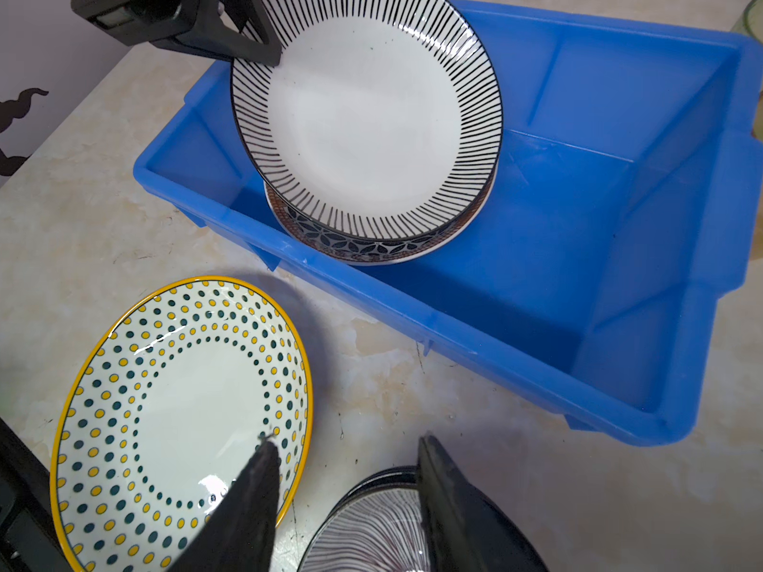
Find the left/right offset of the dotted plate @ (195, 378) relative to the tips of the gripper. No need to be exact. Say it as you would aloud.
Left by thirteen centimetres.
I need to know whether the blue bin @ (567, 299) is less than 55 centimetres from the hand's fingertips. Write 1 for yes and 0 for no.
1
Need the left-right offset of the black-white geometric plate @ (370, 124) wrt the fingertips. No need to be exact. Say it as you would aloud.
Right by two centimetres.
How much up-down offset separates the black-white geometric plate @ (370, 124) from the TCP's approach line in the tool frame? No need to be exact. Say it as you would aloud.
Up by seven centimetres.
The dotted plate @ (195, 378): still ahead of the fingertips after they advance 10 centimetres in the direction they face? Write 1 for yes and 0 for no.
1
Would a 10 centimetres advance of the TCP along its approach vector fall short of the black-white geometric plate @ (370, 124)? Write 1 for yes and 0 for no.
1
